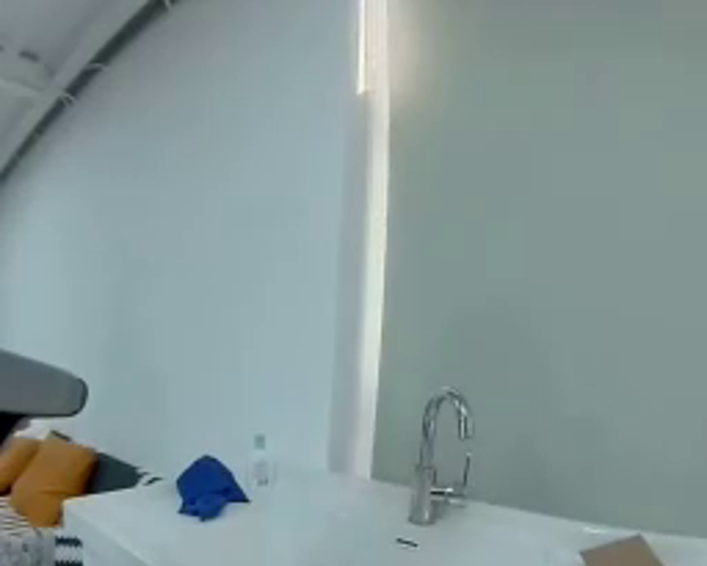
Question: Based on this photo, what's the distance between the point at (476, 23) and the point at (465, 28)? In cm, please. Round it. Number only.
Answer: 3

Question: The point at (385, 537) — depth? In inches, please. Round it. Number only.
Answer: 26

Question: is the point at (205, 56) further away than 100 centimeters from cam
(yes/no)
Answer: yes

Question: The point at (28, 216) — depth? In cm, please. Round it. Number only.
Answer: 249

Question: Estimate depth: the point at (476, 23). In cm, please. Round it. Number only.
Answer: 114

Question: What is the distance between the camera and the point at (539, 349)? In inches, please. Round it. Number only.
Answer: 35

